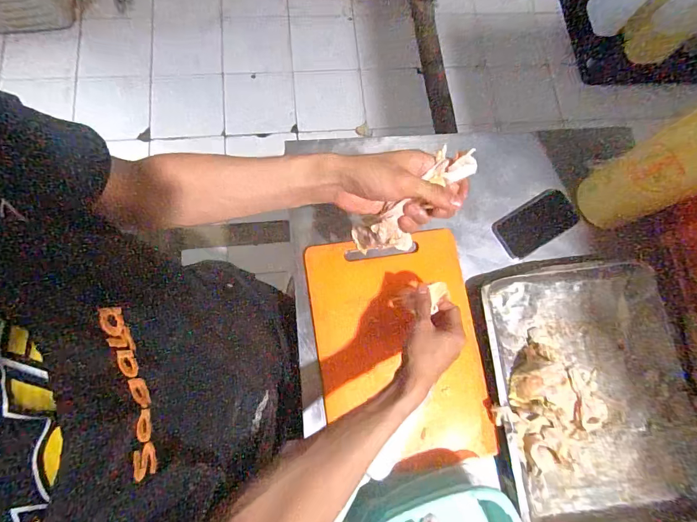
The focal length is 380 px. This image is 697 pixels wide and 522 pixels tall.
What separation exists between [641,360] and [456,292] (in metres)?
0.310

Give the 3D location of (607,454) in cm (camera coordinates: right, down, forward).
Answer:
(39.0, 29.1, 56.9)

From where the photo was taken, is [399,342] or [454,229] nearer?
[399,342]

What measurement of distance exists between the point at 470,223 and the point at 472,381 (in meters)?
0.261

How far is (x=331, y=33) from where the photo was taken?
1616 mm

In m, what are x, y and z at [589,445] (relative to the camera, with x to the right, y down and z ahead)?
(0.366, 0.280, 0.573)

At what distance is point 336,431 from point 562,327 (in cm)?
42.6

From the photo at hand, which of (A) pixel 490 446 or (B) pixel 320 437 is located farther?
(A) pixel 490 446

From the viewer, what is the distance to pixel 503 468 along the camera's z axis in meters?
0.554

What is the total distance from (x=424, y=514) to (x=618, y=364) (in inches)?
15.07

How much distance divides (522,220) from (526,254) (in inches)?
2.46

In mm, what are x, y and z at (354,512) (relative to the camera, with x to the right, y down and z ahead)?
(9, 337, 507)

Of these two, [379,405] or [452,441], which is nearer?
[379,405]

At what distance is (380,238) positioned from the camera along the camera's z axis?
43.8cm

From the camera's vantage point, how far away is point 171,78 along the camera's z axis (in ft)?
5.697

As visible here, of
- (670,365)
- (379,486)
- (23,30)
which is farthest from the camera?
(23,30)

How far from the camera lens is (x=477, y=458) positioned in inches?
21.45

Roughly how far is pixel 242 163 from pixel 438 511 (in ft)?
1.726

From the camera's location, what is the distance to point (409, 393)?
0.418 m

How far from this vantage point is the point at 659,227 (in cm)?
59.8

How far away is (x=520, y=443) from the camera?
1.813 ft

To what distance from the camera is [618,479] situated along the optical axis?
1.829ft

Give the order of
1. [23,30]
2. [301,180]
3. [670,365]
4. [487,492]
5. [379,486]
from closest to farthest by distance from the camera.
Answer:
[301,180] < [487,492] < [379,486] < [670,365] < [23,30]
